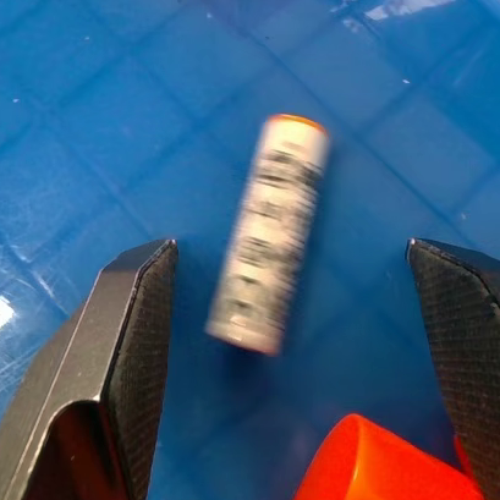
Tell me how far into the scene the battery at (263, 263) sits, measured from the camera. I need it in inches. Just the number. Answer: 3.9
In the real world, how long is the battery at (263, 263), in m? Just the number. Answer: 0.051
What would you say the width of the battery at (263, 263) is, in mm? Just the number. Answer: 15
